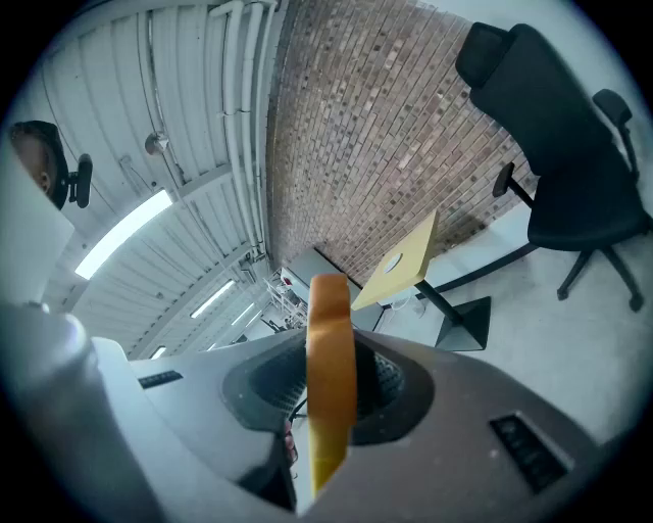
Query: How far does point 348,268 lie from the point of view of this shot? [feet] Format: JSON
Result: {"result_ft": 7.6}
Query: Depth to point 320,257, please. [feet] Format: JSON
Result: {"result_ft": 7.9}
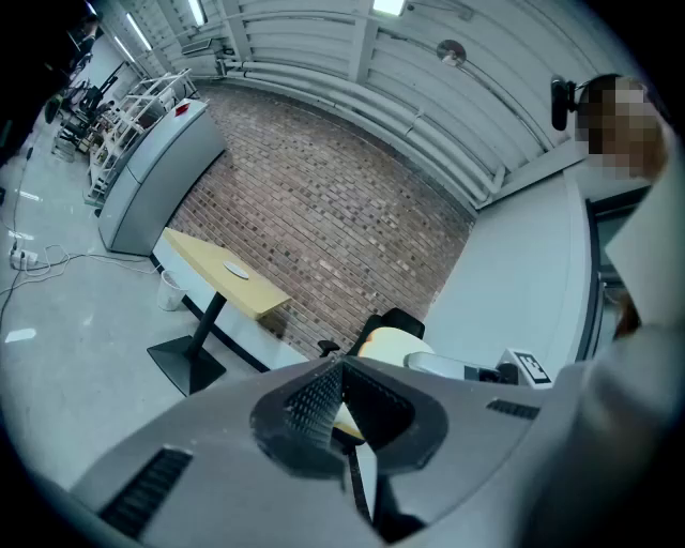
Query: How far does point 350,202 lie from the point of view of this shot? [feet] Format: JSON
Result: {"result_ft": 4.7}
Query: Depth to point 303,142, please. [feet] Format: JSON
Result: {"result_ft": 4.7}
